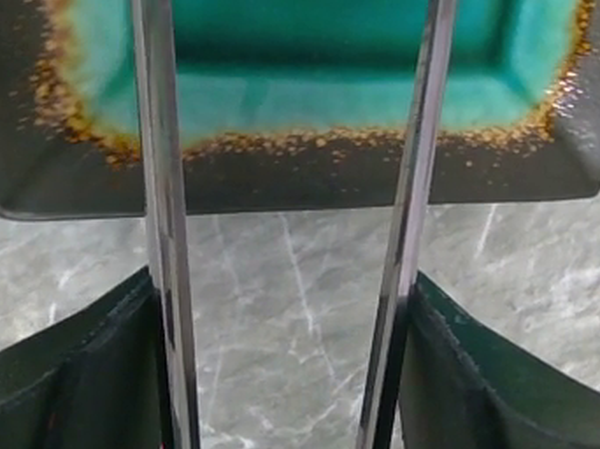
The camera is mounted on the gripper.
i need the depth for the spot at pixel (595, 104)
Around 0.236 metres

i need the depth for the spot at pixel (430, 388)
Around 0.103 metres

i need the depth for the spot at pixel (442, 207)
Around 0.260 metres

